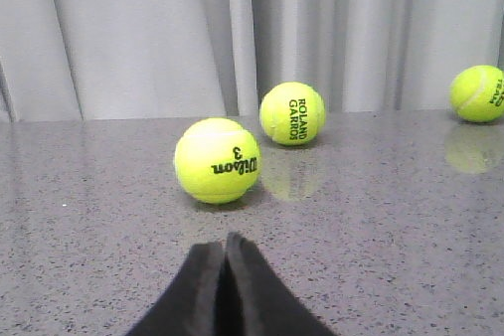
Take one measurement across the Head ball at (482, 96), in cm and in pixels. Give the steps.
Actual size: about 6.5 cm
Endpoints: (482, 65), (482, 122)
Size in the image = 122 - 65 = 57 px
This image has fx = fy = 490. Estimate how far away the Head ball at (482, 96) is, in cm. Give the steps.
Distance = focal length * actual size / size in the image = 490 * 6.5 / 57 = 55.9 cm
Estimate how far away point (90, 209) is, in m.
0.405
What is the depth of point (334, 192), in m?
0.410
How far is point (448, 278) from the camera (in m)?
0.285
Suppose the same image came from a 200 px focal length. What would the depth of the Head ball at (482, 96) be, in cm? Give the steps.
Distance = focal length * actual size / size in the image = 200 * 6.5 / 57 = 22.8 cm
